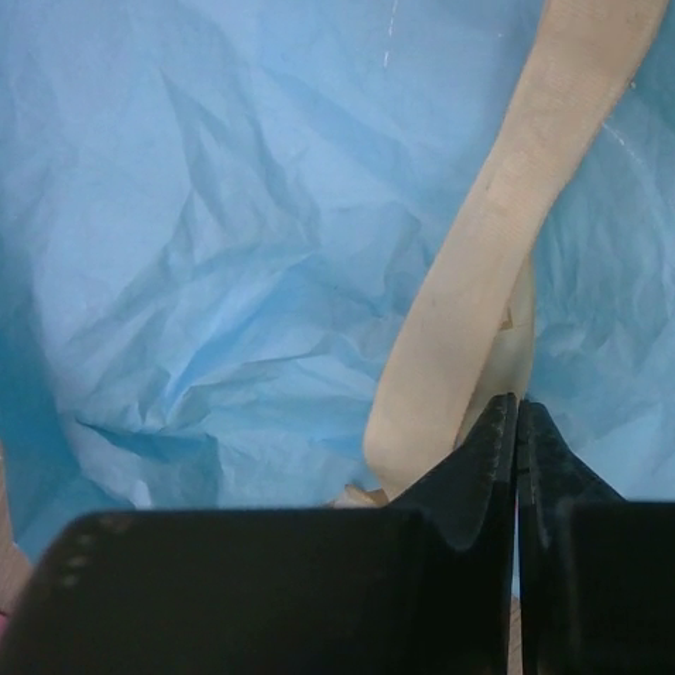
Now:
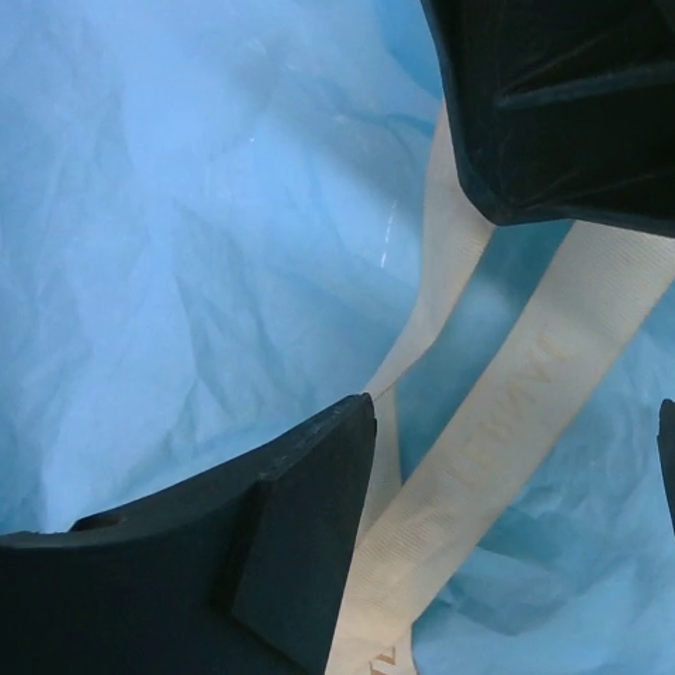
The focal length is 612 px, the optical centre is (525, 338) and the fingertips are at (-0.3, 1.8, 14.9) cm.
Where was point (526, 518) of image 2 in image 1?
[544, 356]
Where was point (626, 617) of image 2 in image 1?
[648, 466]
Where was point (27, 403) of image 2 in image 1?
[11, 205]
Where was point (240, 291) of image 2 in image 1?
[236, 97]
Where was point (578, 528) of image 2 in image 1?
[599, 369]
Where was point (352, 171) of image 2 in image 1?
out of view
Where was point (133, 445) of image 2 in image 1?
[128, 261]
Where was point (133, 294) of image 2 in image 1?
[119, 94]
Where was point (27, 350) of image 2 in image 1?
[6, 146]
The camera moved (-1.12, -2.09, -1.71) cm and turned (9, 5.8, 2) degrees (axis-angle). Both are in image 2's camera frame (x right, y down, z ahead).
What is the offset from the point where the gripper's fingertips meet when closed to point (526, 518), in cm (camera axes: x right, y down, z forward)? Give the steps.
Match in image 1: (544, 356)
Lens distortion: small
Without the rotation = (544, 356) rotated by (-9, -5.8, -2) degrees = (484, 454)
Disparity in y = 454 − 518 = -64 px
Pixels from centre = 454 − 338 = 116 px
Depth = (focal length × move down − pixels from centre × move ahead) / disparity = (612 × (-2.09) − 116 × (-1.71)) / (-64) = (-1279.08 − (-198.36)) / (-64) = -1080.72 / (-64) = 16.9 cm
Right of the camera = (x − centre x) × depth / focal length = (526 − 525) × 16.9 / 612 = 0.0 cm
Down from the camera = (y − centre y) × depth / focal length = (518 − 338) × 16.9 / 612 = 5.0 cm
Offset = (right, down, depth) − fingertips = (0.0, 5.0, 16.9) − (-0.3, 1.8, 14.9) = (0.3, 3.2, 2.0) cm
Between the fingers? no
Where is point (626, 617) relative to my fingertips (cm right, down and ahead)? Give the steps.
Match in image 1: (648, 466)
Lens distortion: small
Without the rotation = (648, 466) rotated by (-9, -5.8, -2) degrees = (595, 564)
Disparity in y = 564 − 617 = -53 px
Pixels from centre = 564 − 338 = 226 px
Depth = (focal length × move down − pixels from centre × move ahead) / disparity = (612 × (-2.09) − 226 × (-1.71)) / (-53) = (-1279.08 − (-386.46)) / (-53) = -892.62 / (-53) = 16.8 cm
Right of the camera = (x − centre x) × depth / focal length = (626 − 525) × 16.8 / 612 = 2.8 cm
Down from the camera = (y − centre y) × depth / focal length = (617 − 338) × 16.8 / 612 = 7.7 cm
Offset = (right, down, depth) − fingertips = (2.8, 7.7, 16.8) − (-0.3, 1.8, 14.9) = (3.1, 5.9, 1.9) cm
Between the fingers? no
